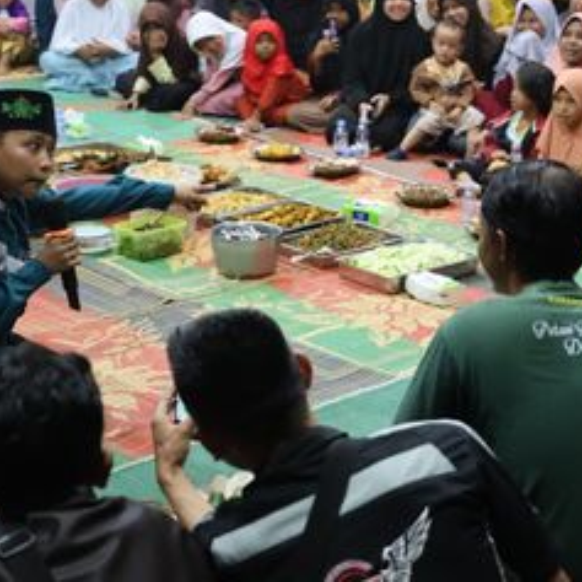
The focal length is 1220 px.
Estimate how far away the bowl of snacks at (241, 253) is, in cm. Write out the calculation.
Edges: (209, 242), (280, 242)
True size ≈ 28.3 cm
Size in pixels = 280 − 209 = 71 px
Depth = focal length × true size ÷ size in pixels = 1220 × 28.3 ÷ 71 = 486.3 cm
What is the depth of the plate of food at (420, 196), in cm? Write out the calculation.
Edges: (395, 194), (452, 198)
True size ≈ 27.9 cm
Size in pixels = √((452 − 395)² + (198 − 194)²) = 57 px
Depth = focal length × true size ÷ size in pixels = 1220 × 27.9 ÷ 57 = 597.2 cm
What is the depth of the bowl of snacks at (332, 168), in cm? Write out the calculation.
Edges: (310, 168), (361, 168)
True size ≈ 27.7 cm
Size in pixels = 361 − 310 = 51 px
Depth = focal length × true size ÷ size in pixels = 1220 × 27.7 ÷ 51 = 662.6 cm
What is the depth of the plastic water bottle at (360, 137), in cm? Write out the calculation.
Edges: (362, 108), (362, 158)
True size ≈ 29.9 cm
Size in pixels = 158 − 108 = 50 px
Depth = focal length × true size ÷ size in pixels = 1220 × 29.9 ÷ 50 = 729.6 cm
